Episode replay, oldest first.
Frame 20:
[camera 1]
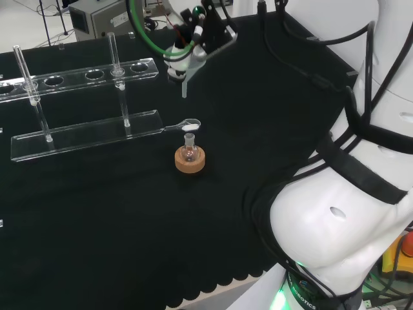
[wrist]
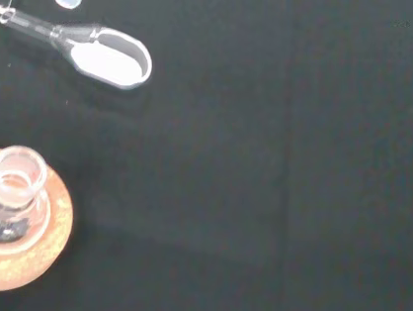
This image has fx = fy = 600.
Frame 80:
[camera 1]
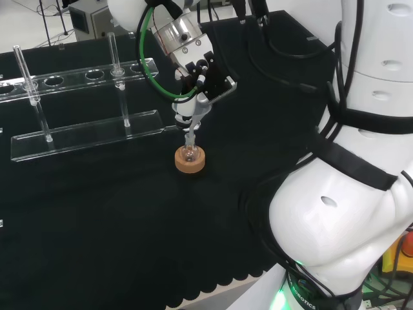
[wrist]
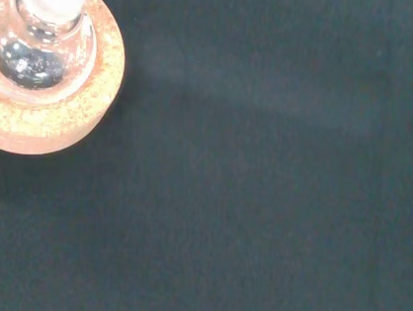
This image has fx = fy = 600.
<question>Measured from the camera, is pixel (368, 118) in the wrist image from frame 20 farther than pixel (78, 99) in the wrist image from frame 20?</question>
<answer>yes</answer>
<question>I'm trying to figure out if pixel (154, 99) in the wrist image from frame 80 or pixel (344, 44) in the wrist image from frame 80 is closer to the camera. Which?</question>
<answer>Pixel (154, 99) in the wrist image from frame 80 sits closer.</answer>
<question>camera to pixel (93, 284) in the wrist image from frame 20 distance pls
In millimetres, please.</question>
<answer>375 mm or so.</answer>
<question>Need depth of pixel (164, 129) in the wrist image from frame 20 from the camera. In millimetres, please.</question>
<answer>I'd estimate 436 mm.</answer>
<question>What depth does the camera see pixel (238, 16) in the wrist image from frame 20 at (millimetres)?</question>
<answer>Pixel (238, 16) in the wrist image from frame 20 sits about 502 mm away.</answer>
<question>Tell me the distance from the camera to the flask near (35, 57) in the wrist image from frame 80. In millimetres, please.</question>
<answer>Its depth is about 242 mm.</answer>
